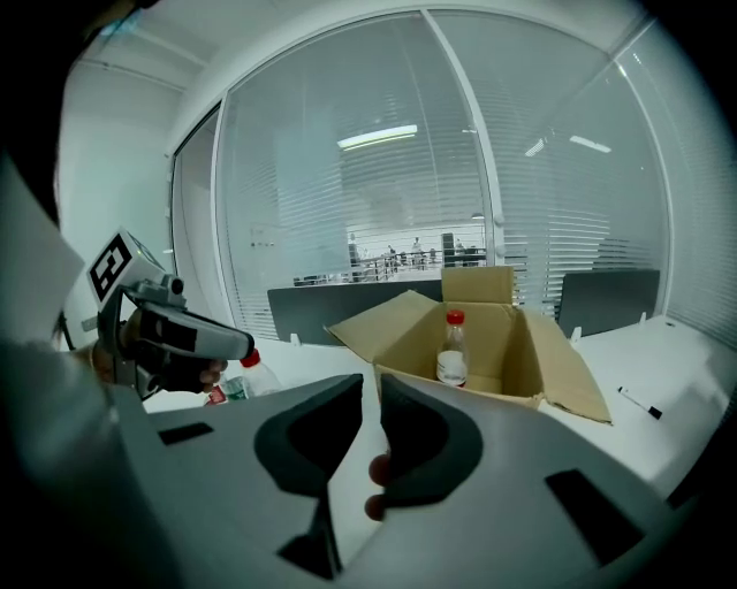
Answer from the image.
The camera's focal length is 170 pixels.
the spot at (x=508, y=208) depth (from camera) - 424 mm
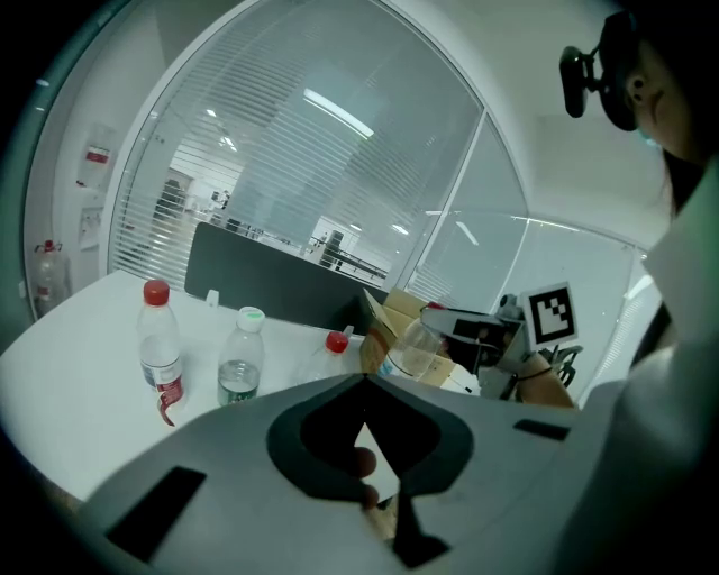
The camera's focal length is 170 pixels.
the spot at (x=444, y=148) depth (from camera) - 662 mm
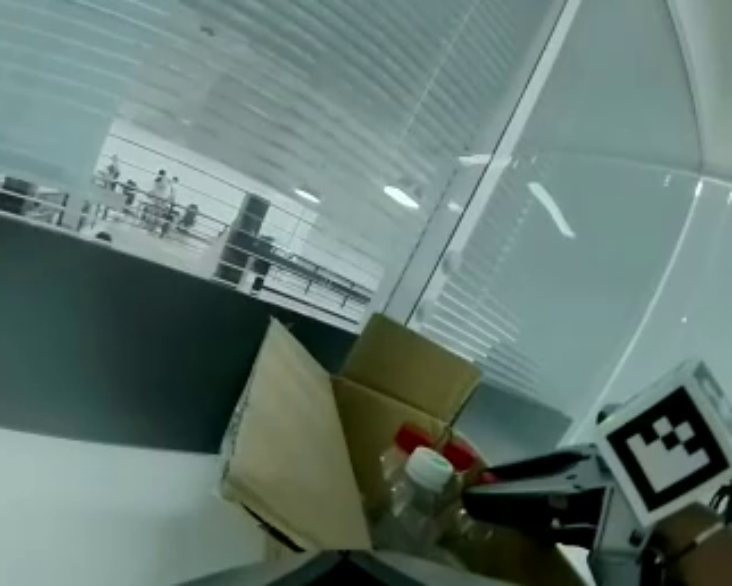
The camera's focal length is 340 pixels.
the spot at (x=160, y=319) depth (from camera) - 347 mm
